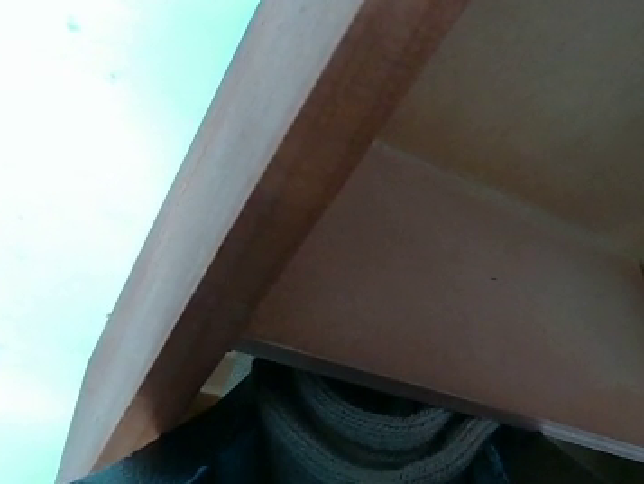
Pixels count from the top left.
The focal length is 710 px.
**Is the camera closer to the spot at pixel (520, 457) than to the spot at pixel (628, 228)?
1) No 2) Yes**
2)

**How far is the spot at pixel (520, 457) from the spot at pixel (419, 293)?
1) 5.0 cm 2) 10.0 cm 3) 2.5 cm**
3)

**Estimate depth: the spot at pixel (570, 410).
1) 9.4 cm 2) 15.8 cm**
1)

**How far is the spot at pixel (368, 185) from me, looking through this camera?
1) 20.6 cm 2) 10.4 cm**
2)

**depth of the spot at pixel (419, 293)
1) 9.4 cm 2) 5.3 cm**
1)

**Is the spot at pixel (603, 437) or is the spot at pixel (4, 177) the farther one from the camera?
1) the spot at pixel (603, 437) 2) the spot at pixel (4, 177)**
2)

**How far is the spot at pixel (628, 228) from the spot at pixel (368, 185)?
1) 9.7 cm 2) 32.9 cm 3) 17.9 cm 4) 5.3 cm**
4)

